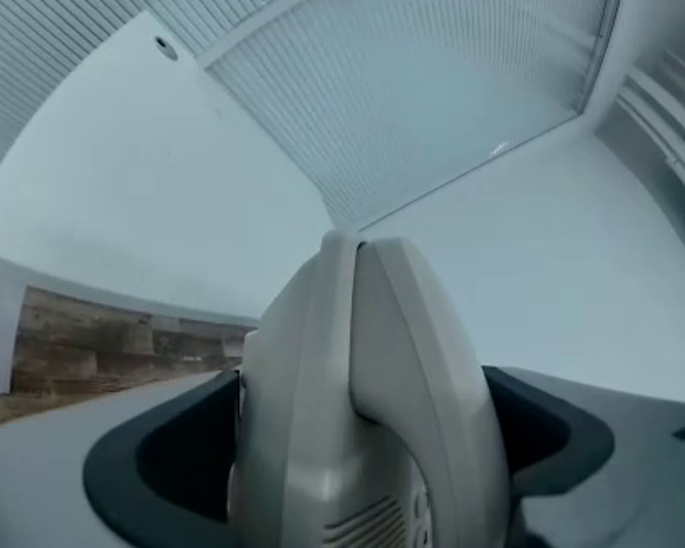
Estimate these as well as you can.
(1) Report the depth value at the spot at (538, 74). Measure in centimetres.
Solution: 71.6 centimetres
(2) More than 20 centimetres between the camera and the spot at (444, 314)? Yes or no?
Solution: no
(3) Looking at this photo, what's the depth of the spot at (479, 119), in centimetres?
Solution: 91.1 centimetres
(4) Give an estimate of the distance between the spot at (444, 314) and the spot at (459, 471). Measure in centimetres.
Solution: 5.5 centimetres
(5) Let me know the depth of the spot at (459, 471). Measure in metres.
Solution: 0.061 metres
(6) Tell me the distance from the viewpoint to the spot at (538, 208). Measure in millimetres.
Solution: 1116 millimetres
